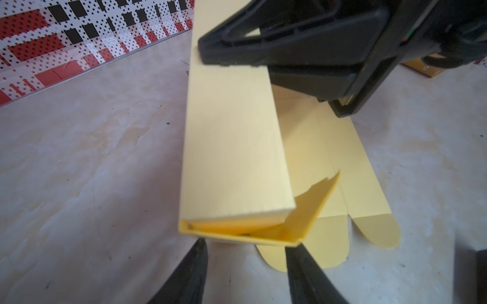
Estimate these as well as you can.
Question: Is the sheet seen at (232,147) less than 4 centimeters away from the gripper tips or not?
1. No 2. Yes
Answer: 1.

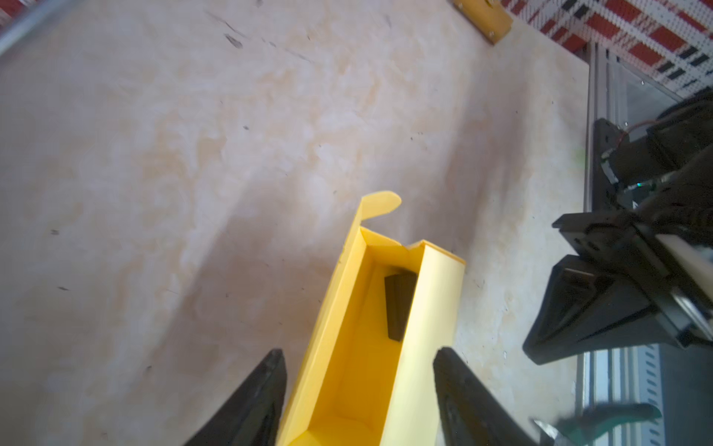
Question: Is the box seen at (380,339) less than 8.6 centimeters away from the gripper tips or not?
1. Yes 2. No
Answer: 2.

